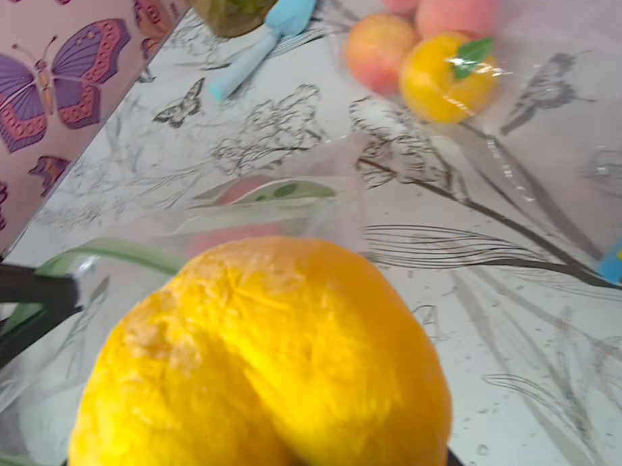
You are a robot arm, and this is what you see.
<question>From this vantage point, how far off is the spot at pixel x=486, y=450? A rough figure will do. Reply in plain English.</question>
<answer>The z-distance from the camera to the spot at pixel x=486, y=450 is 0.32 meters.</answer>
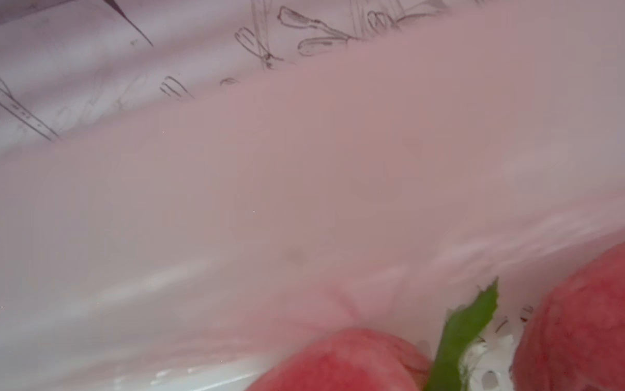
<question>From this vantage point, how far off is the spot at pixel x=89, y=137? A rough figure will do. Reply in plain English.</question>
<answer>The z-distance from the camera to the spot at pixel x=89, y=137 is 0.14 meters.</answer>
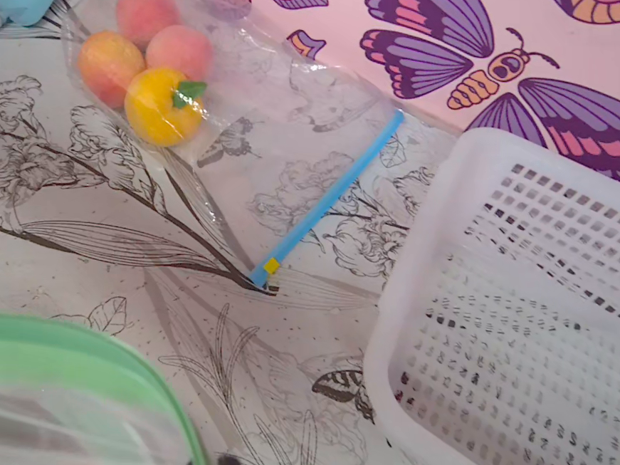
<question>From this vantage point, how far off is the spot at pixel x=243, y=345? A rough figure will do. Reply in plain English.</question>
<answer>The z-distance from the camera to the spot at pixel x=243, y=345 is 0.39 meters.</answer>
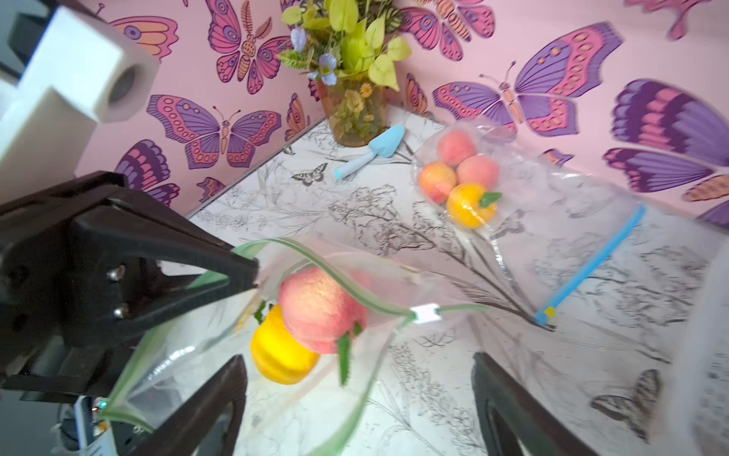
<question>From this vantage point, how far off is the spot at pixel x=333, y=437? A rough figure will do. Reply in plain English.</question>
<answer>The z-distance from the camera to the spot at pixel x=333, y=437 is 0.32 meters.</answer>
